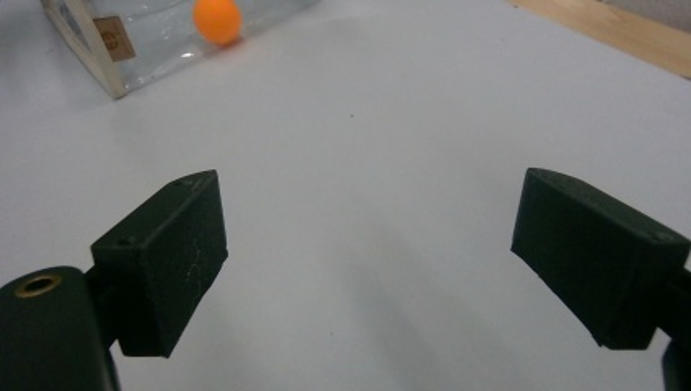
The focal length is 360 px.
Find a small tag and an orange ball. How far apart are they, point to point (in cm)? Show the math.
Small tag: at (108, 25), depth ≈ 25.7 cm
Orange ball: at (217, 17), depth ≈ 29.8 cm
Gap in the image plane ≈ 7.0 cm
Depth gap = 29.8 - 25.7 = 4.1 cm
Straight-line distance = √(gap in the image plane² + depth gap²) = √(7.0² + 4.1²) = 8.1 cm
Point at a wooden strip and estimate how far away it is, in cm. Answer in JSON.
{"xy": [651, 41], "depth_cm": 31.3}
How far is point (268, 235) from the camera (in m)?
0.207
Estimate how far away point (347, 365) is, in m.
0.164
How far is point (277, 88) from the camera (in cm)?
28.2
